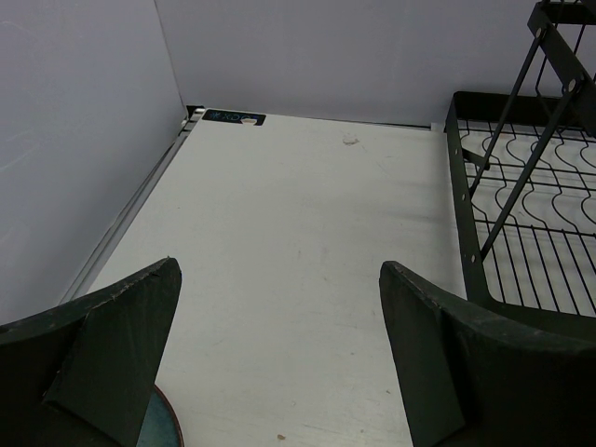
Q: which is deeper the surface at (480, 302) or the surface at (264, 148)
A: the surface at (264, 148)
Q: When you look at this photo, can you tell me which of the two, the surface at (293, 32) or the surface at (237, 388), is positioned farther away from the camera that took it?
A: the surface at (293, 32)
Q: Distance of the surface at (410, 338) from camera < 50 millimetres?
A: no
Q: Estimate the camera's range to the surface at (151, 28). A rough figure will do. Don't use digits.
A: five hundred fifty-six millimetres
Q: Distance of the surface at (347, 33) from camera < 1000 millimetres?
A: yes
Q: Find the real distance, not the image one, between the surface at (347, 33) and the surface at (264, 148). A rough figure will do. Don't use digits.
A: two hundred fifteen millimetres
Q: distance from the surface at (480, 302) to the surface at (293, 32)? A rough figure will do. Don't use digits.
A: four hundred sixty-six millimetres
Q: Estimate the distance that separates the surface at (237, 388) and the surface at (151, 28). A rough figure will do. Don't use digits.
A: five hundred thirty-one millimetres
